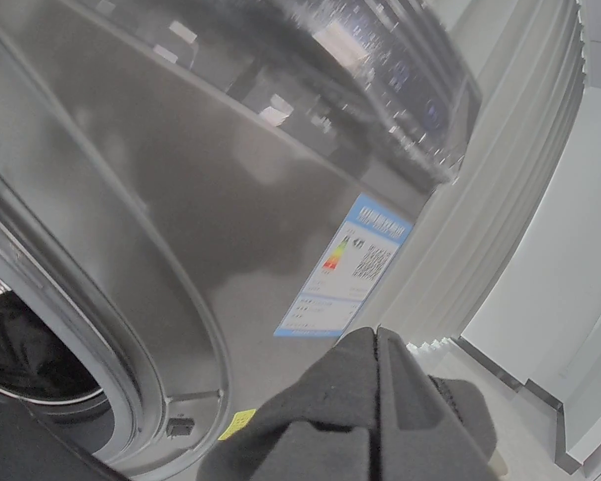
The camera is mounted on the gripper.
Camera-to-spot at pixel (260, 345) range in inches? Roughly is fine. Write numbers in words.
seven inches
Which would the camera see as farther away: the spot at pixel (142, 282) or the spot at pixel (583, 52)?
the spot at pixel (583, 52)
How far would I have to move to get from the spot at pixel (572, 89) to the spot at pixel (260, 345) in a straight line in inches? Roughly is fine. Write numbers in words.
ninety-eight inches
